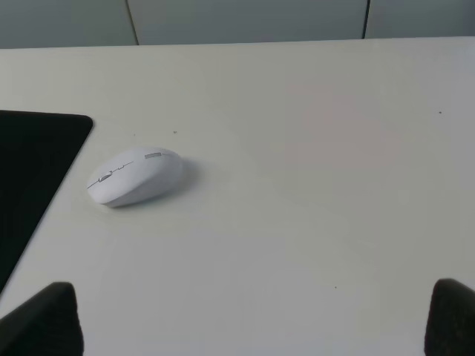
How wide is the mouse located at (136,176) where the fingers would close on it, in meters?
0.058
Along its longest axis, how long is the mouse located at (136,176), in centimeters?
10.6
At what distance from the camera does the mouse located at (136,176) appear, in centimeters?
46.7
